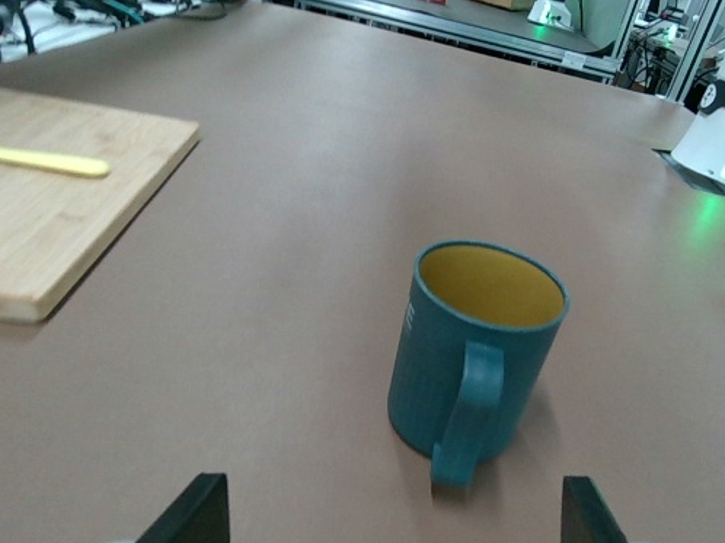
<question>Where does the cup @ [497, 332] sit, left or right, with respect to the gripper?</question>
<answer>right</answer>
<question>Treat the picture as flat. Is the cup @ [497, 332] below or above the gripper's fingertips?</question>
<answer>above</answer>
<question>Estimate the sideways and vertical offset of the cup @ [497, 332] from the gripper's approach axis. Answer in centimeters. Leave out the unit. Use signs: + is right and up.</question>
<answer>[3.9, 2.8]</answer>
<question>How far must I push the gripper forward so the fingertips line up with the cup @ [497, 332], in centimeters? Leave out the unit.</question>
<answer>9.0</answer>
